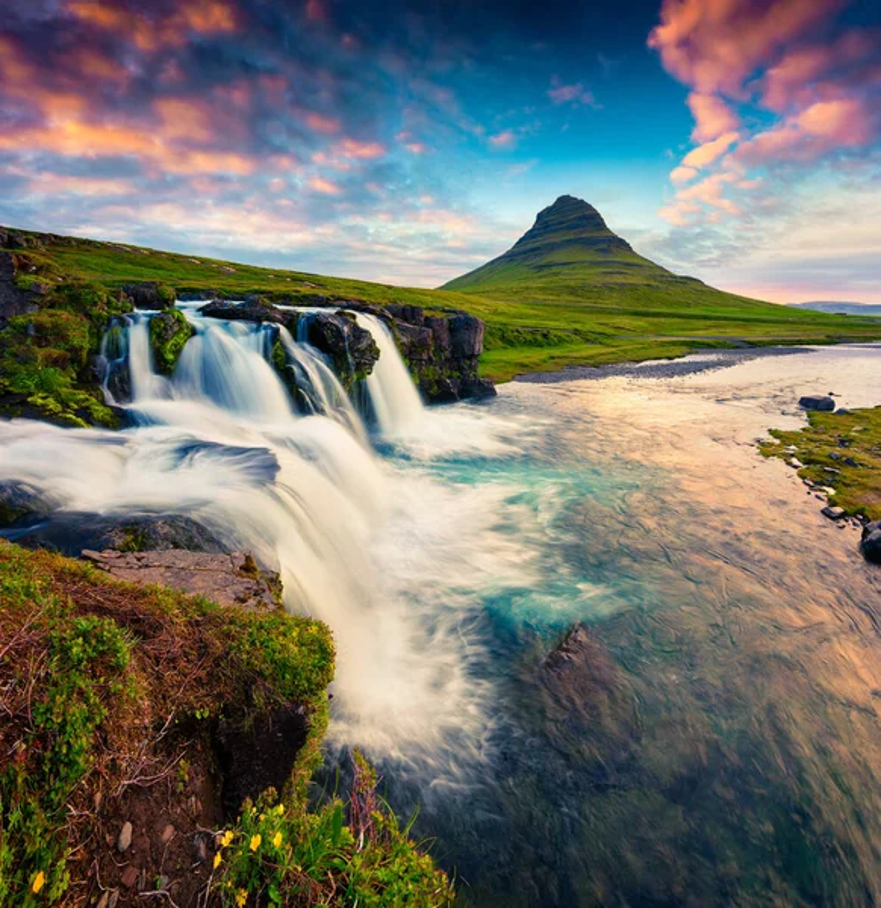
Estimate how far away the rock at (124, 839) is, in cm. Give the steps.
Endpoints: (127, 821), (122, 853)
Actual span ≈ 23.4 cm
Span in pixels = sqrt((127 - 122)^2 + (853 - 821)^2) = 32 px
Focal length ≈ 470 px
Distance from the camera = focal length * actual span / span in pixels = 470 * 23.4 / 32 = 343.7 cm
